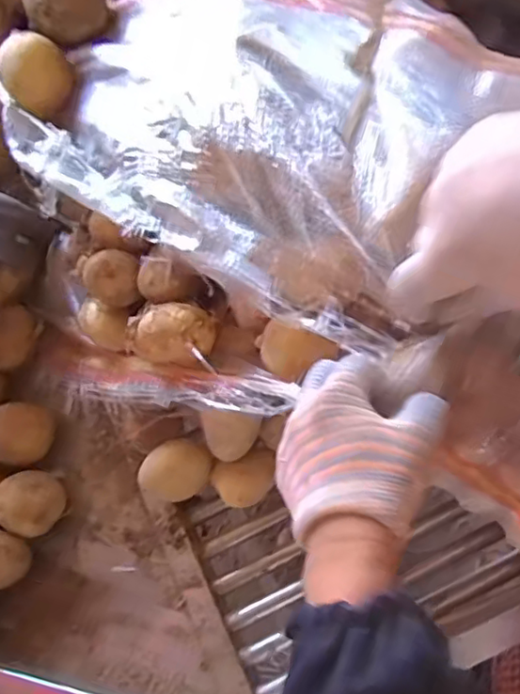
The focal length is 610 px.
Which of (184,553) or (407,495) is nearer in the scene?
(407,495)

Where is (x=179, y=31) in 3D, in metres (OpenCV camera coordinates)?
(-0.057, -0.230, 0.512)

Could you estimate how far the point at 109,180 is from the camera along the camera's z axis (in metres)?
0.50

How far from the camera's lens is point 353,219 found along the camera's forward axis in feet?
1.29

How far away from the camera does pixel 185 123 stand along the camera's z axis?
17.95 inches

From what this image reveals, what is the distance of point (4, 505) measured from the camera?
1.777 ft

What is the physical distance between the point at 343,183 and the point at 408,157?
4.2 centimetres

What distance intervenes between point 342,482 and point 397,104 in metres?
0.25

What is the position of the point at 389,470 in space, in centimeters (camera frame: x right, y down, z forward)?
(6.6, 6.4, 30.1)

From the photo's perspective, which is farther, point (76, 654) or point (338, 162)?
point (76, 654)

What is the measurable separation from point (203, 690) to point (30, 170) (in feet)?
1.49

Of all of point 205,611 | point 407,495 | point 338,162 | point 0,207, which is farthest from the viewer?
point 0,207

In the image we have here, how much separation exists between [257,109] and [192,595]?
15.35 inches

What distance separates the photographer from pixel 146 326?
475 millimetres

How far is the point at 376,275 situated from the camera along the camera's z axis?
0.37 metres

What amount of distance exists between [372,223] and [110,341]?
10.25 inches

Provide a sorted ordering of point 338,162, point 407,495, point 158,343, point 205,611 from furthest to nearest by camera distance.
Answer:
point 205,611 → point 158,343 → point 338,162 → point 407,495

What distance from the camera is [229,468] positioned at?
0.53 meters

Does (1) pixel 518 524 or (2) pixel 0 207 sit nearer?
(1) pixel 518 524

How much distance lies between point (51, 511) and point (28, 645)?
125 mm

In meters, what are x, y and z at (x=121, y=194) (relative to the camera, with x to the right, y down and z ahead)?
(-0.099, -0.107, 0.488)

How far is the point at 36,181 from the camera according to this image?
1.801ft

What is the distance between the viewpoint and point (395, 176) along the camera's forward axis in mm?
384
